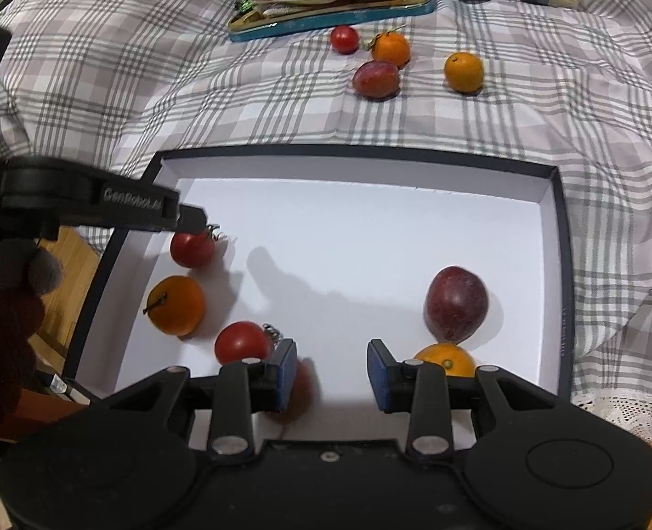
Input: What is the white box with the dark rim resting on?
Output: The white box is resting on a cloth.
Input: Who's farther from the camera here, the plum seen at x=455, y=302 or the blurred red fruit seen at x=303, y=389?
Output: the blurred red fruit
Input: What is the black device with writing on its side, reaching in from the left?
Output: A black robot gripper
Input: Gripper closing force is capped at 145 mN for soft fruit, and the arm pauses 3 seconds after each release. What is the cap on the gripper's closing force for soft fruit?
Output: The closing force is capped at 145 mN for soft fruit.
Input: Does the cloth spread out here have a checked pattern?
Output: Yes, the cloth has a checked pattern.
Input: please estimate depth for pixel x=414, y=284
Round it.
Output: 9 inches
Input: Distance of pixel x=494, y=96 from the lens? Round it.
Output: 10 inches
